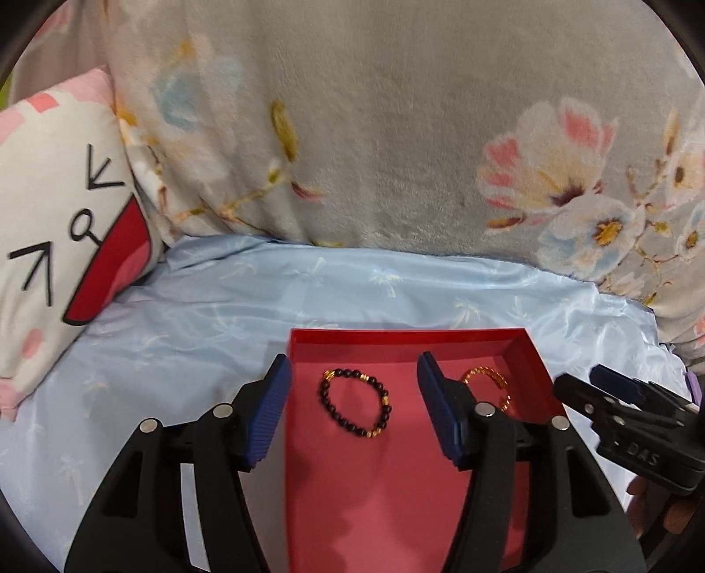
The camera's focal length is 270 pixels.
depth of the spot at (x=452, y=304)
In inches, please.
Looks like 11.8 inches.

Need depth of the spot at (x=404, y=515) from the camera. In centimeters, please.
14.7 centimeters.

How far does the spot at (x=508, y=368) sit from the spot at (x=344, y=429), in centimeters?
Straight line: 19.5 centimeters.

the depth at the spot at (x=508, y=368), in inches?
That's 10.3 inches.

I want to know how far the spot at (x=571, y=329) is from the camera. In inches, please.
11.3 inches from the camera.

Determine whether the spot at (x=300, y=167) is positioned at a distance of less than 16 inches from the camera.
yes

